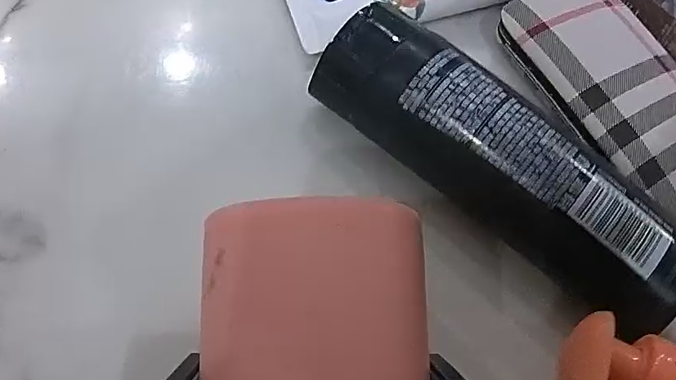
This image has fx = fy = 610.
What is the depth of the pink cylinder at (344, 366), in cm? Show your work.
Actual span ≈ 4.6 cm
Edges: (199, 366), (429, 366)
Apparent span = 429 - 199 = 230 px
Distance = focal length * actual span / apparent span = 610 * 4.6 / 230 = 12.2 cm
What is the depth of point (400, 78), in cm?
17.9
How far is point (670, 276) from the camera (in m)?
0.155
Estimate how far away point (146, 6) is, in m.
0.229
